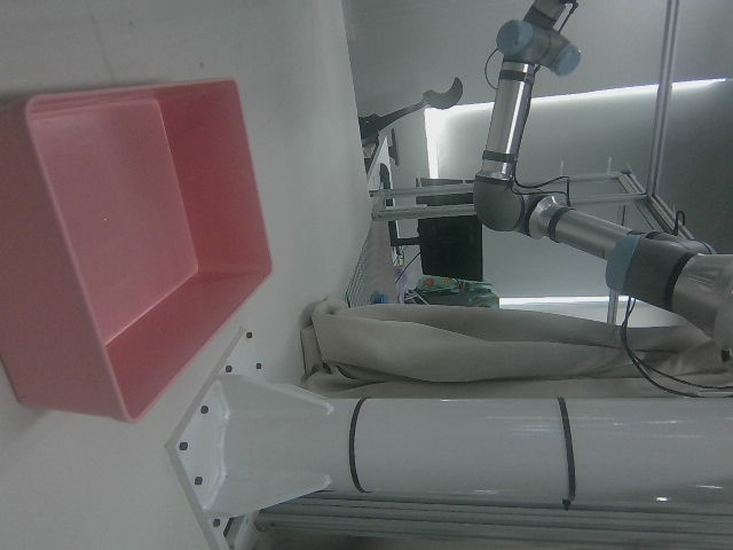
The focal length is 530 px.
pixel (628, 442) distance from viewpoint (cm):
61.0
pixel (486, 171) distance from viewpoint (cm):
131.2
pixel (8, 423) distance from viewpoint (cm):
41.1
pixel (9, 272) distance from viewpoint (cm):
36.9
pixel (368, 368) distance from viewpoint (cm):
107.6
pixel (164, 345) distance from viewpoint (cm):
51.3
